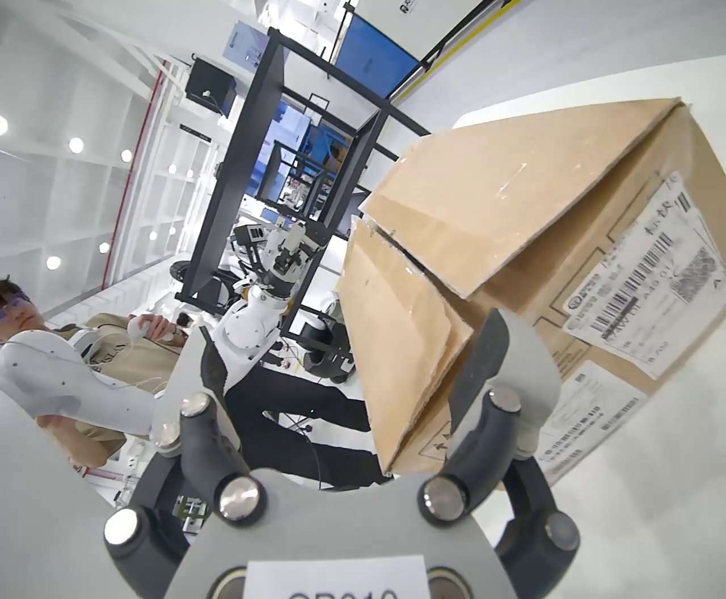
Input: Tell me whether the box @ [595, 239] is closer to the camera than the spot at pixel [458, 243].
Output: Yes
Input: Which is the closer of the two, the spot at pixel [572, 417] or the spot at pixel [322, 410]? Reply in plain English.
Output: The spot at pixel [572, 417] sits closer.
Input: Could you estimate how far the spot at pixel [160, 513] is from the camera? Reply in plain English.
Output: The depth is 6.5 cm.
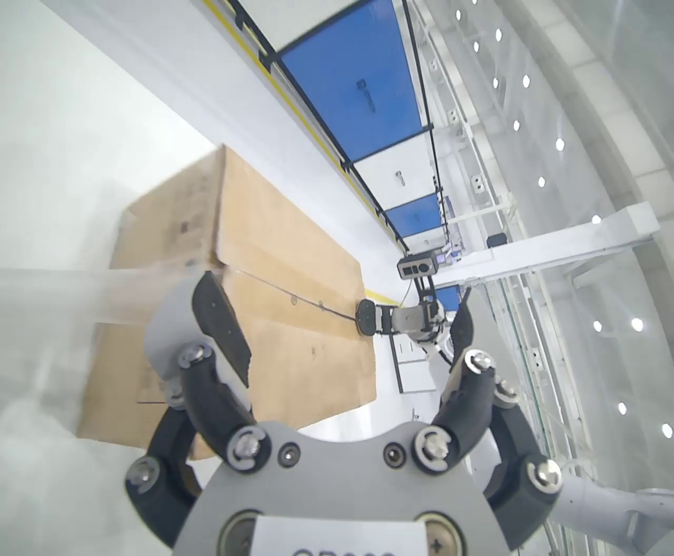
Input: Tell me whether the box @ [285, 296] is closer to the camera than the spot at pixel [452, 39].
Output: Yes
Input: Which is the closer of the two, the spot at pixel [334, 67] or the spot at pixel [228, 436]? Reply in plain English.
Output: The spot at pixel [228, 436] sits closer.
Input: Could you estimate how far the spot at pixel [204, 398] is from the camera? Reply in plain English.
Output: The depth is 6.7 cm.
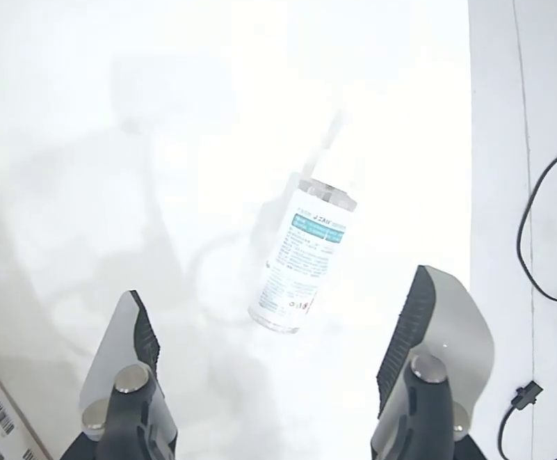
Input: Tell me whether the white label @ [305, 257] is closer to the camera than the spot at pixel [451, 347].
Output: No
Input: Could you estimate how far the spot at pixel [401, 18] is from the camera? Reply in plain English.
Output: The depth is 21.0 cm.
